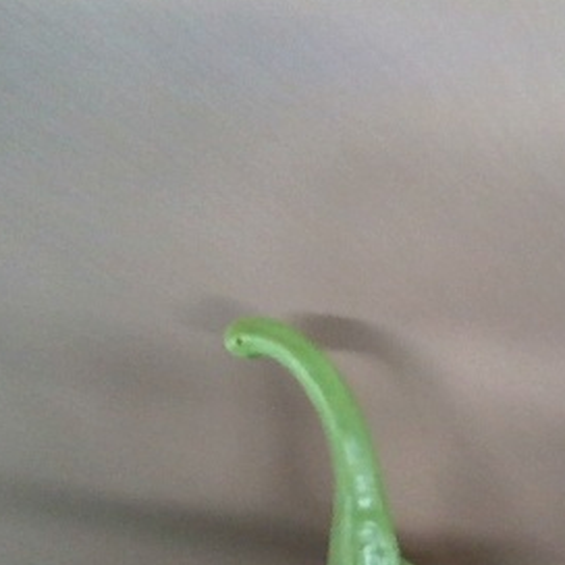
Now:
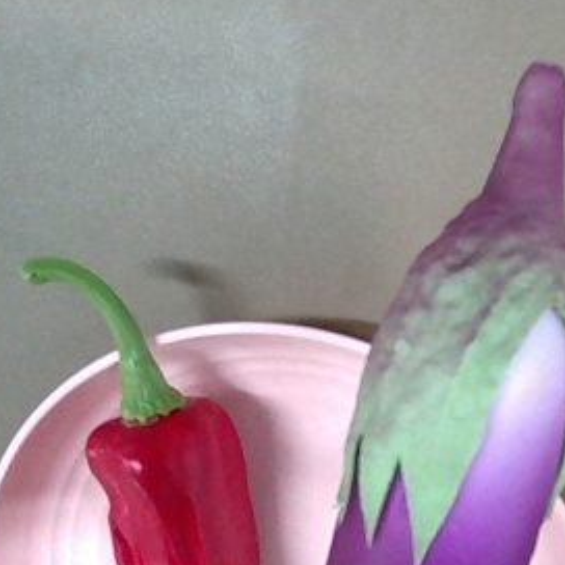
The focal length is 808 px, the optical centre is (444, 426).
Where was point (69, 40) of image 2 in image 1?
out of view
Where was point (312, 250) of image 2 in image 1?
out of view
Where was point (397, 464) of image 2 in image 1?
moved
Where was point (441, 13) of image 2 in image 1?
out of view
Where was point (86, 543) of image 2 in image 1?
out of view
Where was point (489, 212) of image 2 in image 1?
moved
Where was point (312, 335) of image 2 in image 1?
out of view
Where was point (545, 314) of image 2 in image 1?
out of view
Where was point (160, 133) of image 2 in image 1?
out of view
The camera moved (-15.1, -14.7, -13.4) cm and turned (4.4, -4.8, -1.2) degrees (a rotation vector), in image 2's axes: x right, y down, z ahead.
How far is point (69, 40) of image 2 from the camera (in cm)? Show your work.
Same point in image 1: out of view, so can't triangulate
Depth by eye ~ 23.1 cm
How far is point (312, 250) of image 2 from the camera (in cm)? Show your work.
Same point in image 1: out of view, so can't triangulate
Depth by eye ~ 24.1 cm
